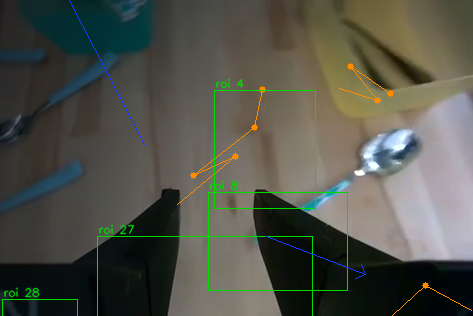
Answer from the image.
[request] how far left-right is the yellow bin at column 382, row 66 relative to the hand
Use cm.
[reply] right by 18.8 centimeters
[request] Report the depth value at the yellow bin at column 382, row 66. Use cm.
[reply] about 30.3 centimeters
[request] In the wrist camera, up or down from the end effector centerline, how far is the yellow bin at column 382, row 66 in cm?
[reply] up by 3.9 centimeters
